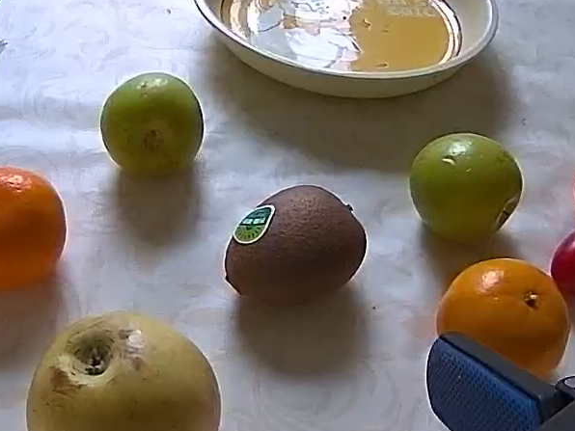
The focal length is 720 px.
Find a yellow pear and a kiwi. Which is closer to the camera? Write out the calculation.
Yellow pear: at (123, 407), depth ≈ 22.3 cm
Kiwi: at (295, 241), depth ≈ 29.4 cm
Comparison: 22.3 < 29.4
Closer to the camera: yellow pear
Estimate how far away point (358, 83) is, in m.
0.377
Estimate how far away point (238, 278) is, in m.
0.300
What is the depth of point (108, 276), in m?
0.327
